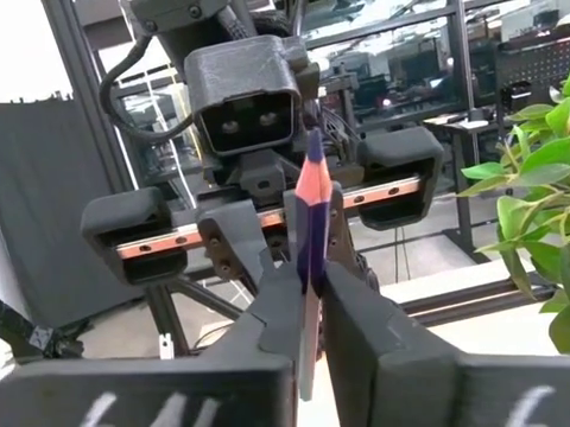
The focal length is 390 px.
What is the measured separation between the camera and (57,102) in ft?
9.76

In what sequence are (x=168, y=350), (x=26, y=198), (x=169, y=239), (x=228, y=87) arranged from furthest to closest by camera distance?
(x=26, y=198)
(x=168, y=350)
(x=169, y=239)
(x=228, y=87)

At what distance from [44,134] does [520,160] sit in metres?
3.43

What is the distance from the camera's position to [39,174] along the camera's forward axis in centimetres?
291.4

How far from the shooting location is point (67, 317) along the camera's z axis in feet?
9.98

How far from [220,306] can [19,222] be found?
9.335 ft

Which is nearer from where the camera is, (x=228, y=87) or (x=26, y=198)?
(x=228, y=87)

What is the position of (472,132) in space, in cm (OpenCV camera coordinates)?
(117.9, -51.4, 244.7)

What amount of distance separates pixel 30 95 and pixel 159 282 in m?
3.56

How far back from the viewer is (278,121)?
0.19 metres

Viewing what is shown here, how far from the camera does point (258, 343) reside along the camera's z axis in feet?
0.20

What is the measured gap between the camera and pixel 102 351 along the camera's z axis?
2.74 meters

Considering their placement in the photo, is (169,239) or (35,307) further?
(35,307)

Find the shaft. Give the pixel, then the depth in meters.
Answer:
(308,254), 0.095 meters

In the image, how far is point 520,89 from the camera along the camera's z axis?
2.12 metres

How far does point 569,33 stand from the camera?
197.1 centimetres

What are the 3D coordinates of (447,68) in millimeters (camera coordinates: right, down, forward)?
(1518, -1366, 3627)

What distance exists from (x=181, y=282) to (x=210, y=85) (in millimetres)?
594
